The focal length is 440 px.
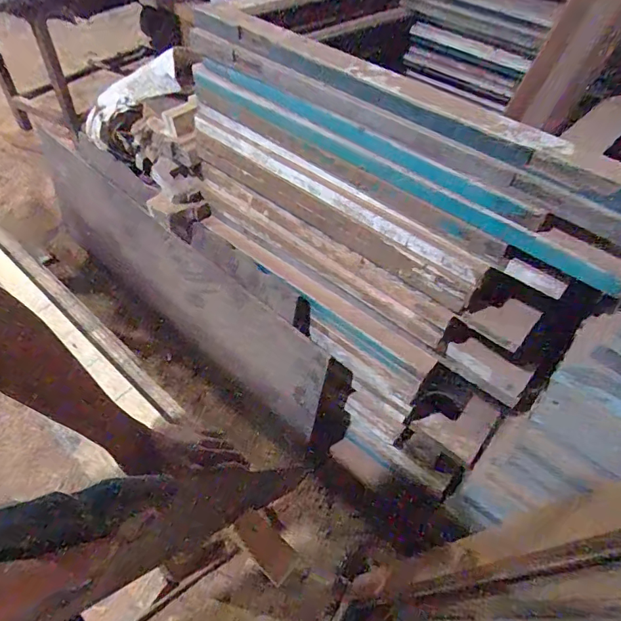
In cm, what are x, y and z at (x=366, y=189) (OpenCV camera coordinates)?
(10.1, -21.7, 79.6)

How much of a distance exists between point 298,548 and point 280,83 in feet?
3.702

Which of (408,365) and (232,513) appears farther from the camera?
(232,513)

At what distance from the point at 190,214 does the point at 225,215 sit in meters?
0.100

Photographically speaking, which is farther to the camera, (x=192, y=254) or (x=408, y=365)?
(x=192, y=254)

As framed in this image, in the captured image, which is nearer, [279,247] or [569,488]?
[569,488]

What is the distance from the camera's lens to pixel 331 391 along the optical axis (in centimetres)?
121.7

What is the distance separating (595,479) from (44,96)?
251.2 centimetres

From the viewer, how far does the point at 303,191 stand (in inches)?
34.96

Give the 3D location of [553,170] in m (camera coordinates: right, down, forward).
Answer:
(0.313, -0.180, 0.571)

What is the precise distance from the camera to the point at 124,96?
4.294ft

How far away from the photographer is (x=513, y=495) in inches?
35.22

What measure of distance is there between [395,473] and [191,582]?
0.609 m

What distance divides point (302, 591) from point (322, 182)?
100.1 cm

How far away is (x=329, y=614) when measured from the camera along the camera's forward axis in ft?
3.525

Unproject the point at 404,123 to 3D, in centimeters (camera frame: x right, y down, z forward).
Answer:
(14.2, -28.2, 67.0)

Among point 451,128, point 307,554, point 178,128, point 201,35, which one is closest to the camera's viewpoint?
point 451,128

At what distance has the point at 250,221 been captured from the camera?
3.584ft

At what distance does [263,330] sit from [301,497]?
54.3 centimetres

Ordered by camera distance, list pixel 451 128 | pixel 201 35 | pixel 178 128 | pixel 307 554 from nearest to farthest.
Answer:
pixel 451 128
pixel 201 35
pixel 178 128
pixel 307 554

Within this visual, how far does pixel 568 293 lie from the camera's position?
670 mm

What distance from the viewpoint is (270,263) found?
1.164 meters

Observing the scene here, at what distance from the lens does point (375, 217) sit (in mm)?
811
